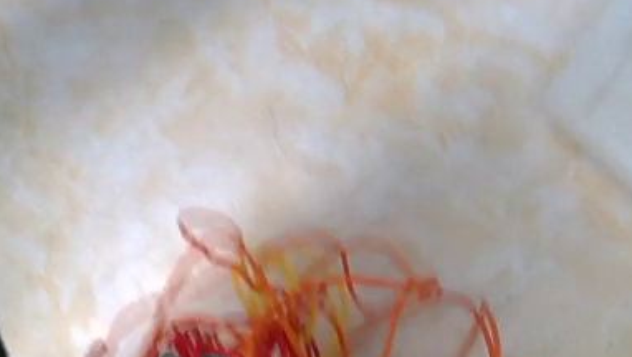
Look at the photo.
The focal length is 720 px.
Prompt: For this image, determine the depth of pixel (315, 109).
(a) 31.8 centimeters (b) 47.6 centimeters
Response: a

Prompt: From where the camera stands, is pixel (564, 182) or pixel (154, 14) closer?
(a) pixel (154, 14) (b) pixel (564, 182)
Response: b

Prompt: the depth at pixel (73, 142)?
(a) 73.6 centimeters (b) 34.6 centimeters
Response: b

